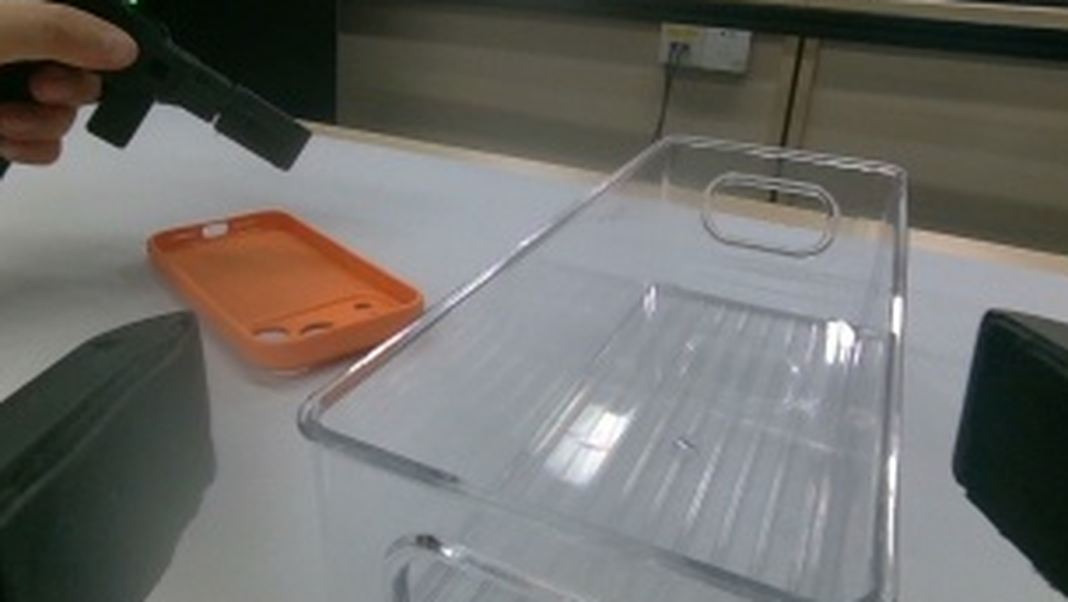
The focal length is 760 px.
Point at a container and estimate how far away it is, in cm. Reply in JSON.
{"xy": [649, 390], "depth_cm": 28.4}
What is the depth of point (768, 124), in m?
1.502
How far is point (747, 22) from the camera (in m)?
1.100
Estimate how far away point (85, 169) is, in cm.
50.8
